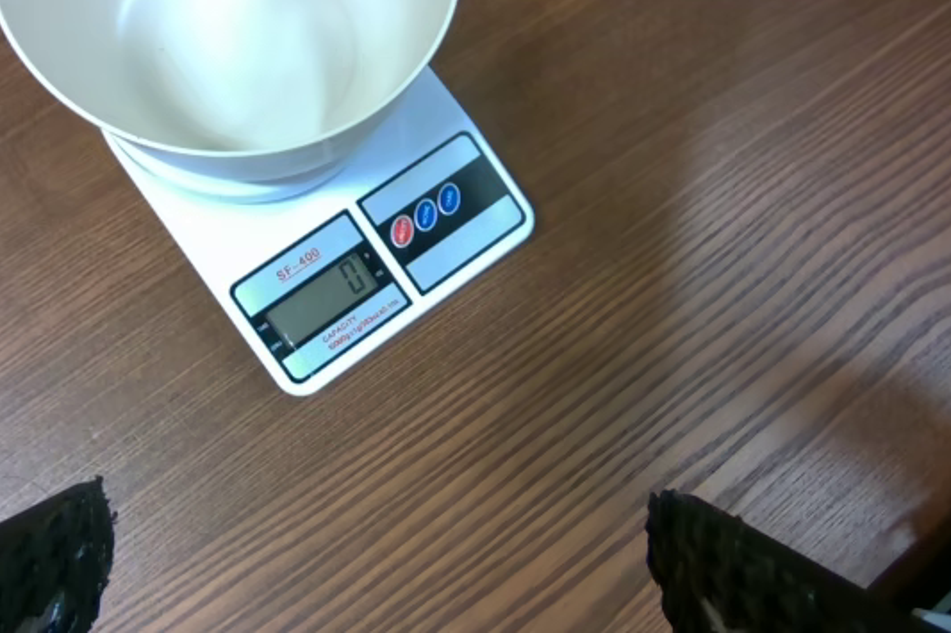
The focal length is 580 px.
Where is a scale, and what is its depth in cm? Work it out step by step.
Position in the image: (327, 264)
Opposite edges: (199, 272), (450, 96)
Size in pixels = sqrt((450 - 199)**2 + (272 - 96)**2) = 307 px
Real size ~ 14.9 cm
Depth = focal length * real size / size in pixels = 580 * 14.9 / 307 = 28.1 cm
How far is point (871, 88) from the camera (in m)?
0.338
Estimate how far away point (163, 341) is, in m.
0.280
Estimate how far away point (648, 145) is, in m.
0.320
